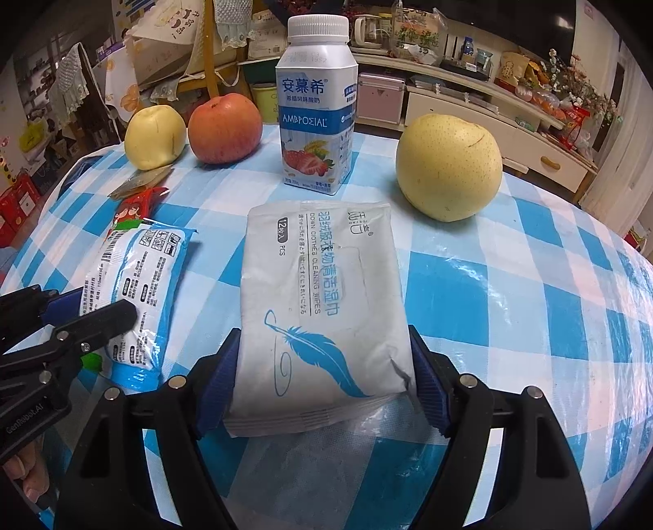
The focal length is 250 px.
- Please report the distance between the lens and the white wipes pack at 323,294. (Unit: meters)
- Its depth is about 0.120 meters.
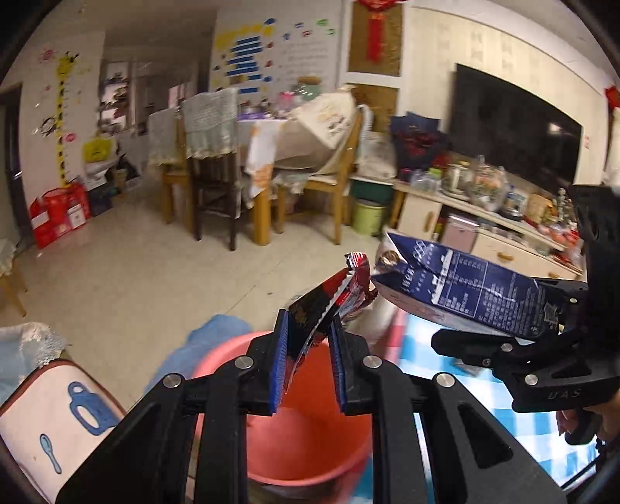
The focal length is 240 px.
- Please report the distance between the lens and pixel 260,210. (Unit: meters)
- Its depth is about 1.365 meters.
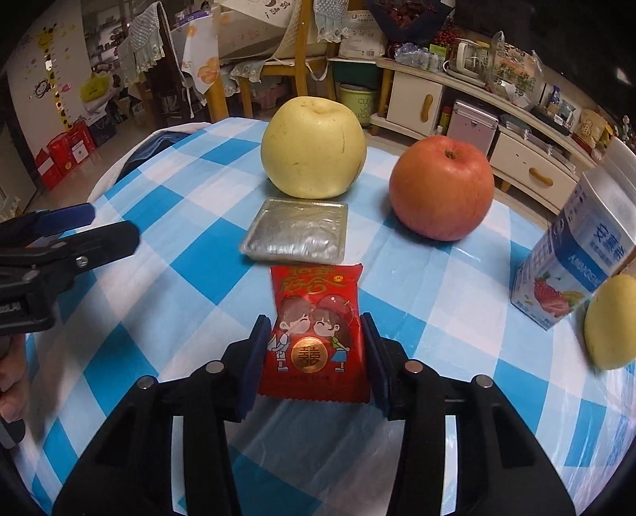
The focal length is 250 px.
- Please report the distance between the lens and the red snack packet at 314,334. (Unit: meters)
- Its depth is about 0.105 meters.
